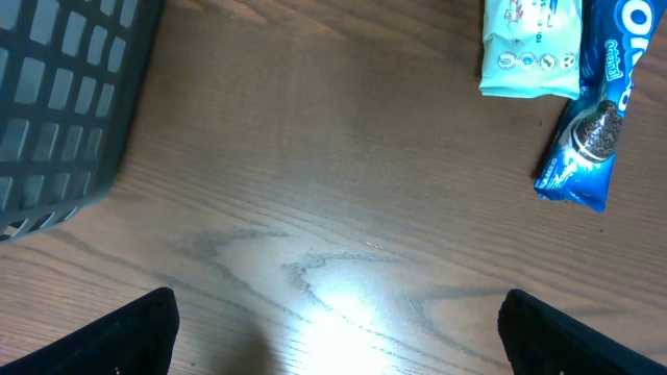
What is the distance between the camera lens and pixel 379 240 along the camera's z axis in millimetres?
308

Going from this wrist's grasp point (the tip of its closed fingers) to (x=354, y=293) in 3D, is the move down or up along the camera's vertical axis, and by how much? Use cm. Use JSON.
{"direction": "down", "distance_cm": 6.3}

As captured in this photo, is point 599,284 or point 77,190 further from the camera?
point 599,284

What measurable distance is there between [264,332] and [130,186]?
185 millimetres

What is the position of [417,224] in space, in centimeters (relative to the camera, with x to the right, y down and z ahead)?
(7.4, 3.2, 30.6)

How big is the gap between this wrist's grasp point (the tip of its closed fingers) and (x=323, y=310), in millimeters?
232

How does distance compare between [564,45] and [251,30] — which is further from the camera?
[251,30]

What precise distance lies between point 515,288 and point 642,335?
4.79 inches

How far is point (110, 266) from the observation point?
0.319 meters

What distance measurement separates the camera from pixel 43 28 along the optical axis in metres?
0.192

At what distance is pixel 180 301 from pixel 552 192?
347 millimetres

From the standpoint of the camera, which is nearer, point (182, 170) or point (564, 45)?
point (564, 45)

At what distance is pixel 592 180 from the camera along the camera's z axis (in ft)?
0.871

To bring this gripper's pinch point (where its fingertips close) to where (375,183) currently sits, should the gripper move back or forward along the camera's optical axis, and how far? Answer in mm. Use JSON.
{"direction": "forward", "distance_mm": 210}

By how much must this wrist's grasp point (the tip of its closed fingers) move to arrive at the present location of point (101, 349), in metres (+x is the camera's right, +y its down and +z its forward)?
(-0.047, 0.000, -0.026)

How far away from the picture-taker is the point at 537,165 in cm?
29.9

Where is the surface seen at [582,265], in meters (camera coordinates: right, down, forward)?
(0.223, 0.069, 0.302)

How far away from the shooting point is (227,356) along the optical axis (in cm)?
31.9

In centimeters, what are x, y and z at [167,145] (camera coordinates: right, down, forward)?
(-15.5, -4.0, 31.1)

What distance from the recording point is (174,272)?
317 millimetres

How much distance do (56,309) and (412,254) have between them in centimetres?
34.4

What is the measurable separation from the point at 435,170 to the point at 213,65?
22.2 cm

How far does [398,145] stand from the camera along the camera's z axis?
0.303 metres

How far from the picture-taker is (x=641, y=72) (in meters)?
0.292

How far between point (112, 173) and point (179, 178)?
6.0 centimetres
